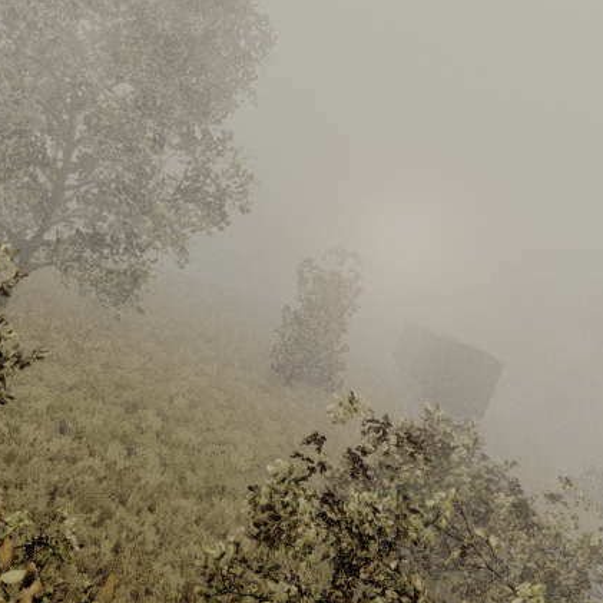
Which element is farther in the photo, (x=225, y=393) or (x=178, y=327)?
(x=178, y=327)

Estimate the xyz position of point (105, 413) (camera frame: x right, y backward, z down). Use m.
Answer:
(-4.94, -11.41, 2.75)

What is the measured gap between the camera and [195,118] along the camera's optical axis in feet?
41.1

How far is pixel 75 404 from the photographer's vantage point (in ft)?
37.1

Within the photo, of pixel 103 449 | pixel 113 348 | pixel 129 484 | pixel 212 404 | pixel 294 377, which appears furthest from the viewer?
pixel 294 377

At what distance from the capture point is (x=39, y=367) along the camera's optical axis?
1236 cm

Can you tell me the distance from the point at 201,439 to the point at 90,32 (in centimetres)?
1371

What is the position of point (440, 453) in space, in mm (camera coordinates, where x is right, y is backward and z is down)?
(3120, -11393, 3413)

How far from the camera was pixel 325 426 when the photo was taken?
19992 millimetres

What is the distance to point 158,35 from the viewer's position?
10.1 metres

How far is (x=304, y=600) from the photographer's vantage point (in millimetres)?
4903

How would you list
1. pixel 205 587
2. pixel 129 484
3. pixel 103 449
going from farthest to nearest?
1. pixel 103 449
2. pixel 129 484
3. pixel 205 587

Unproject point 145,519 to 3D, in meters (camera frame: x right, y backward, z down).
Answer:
(-2.74, -8.18, 3.72)

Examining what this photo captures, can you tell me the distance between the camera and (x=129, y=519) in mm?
8541

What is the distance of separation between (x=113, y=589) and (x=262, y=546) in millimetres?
2308

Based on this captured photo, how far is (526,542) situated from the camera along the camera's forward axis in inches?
362

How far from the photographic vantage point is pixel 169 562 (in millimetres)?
8216

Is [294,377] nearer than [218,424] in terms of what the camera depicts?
No

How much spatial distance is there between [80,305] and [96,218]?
16.5ft

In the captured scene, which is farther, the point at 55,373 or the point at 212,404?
the point at 212,404

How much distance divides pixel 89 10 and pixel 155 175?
4.86 metres
